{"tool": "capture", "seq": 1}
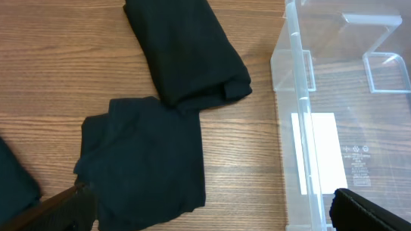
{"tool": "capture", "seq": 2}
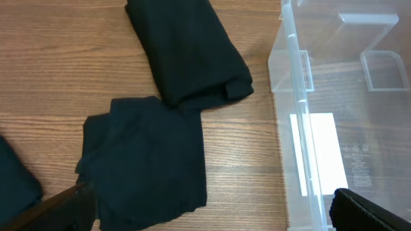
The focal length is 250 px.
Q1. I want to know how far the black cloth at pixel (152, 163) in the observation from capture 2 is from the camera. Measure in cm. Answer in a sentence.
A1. The distance from the camera to the black cloth at pixel (152, 163) in the observation from capture 2 is 32.6 centimeters.

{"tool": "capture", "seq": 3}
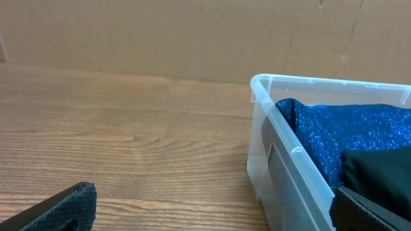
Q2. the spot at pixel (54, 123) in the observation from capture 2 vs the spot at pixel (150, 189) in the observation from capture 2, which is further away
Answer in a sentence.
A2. Between the spot at pixel (54, 123) in the observation from capture 2 and the spot at pixel (150, 189) in the observation from capture 2, the one lying at greater depth is the spot at pixel (54, 123) in the observation from capture 2.

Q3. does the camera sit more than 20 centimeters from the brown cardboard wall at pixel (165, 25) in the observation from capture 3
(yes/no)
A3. Yes.

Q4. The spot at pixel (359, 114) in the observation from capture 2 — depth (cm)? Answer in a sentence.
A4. The depth of the spot at pixel (359, 114) in the observation from capture 2 is 39.8 centimeters.

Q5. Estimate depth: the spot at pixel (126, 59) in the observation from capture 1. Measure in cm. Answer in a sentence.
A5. The camera sees the spot at pixel (126, 59) in the observation from capture 1 at a depth of 40.9 centimeters.

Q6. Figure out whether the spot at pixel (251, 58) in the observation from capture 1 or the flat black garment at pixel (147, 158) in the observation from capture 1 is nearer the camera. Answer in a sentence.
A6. Of the flat black garment at pixel (147, 158) in the observation from capture 1 and the spot at pixel (251, 58) in the observation from capture 1, the one in front from the camera's view is the flat black garment at pixel (147, 158) in the observation from capture 1.

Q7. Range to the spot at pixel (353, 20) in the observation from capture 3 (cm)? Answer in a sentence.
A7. The camera sees the spot at pixel (353, 20) in the observation from capture 3 at a depth of 56.4 centimeters.

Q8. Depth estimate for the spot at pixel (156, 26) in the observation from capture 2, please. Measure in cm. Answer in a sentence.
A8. The spot at pixel (156, 26) in the observation from capture 2 lies at roughly 36.6 centimeters from the camera.

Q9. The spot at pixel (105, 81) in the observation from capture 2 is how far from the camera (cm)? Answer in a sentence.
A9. Measured from the camera, the spot at pixel (105, 81) in the observation from capture 2 is 39.7 centimeters away.

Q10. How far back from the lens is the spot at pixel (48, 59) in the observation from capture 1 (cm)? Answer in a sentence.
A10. The spot at pixel (48, 59) in the observation from capture 1 lies at roughly 40.3 centimeters from the camera.

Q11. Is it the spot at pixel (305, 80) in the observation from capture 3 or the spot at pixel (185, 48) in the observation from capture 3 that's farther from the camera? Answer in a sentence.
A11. Out of the spot at pixel (305, 80) in the observation from capture 3 and the spot at pixel (185, 48) in the observation from capture 3, the one further from the camera is the spot at pixel (185, 48) in the observation from capture 3.

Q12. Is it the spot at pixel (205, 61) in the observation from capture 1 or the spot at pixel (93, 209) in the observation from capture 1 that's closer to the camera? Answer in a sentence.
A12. Measured from the camera, the closer of the spot at pixel (205, 61) in the observation from capture 1 and the spot at pixel (93, 209) in the observation from capture 1 is the spot at pixel (93, 209) in the observation from capture 1.

